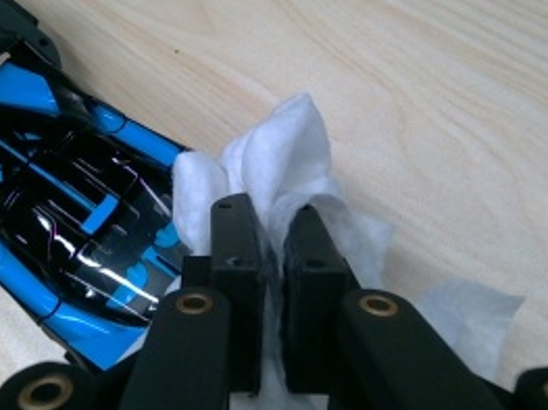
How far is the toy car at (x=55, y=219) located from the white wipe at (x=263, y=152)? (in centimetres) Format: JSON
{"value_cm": 7.1}
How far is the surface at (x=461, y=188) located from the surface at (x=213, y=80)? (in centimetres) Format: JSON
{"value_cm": 9.3}
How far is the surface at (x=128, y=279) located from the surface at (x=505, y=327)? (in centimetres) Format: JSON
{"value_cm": 9.1}
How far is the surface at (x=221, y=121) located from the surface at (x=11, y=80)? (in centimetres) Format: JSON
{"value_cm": 7.3}
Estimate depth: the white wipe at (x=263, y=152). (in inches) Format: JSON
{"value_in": 3.6}
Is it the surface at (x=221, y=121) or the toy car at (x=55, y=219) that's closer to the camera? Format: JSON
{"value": "toy car at (x=55, y=219)"}
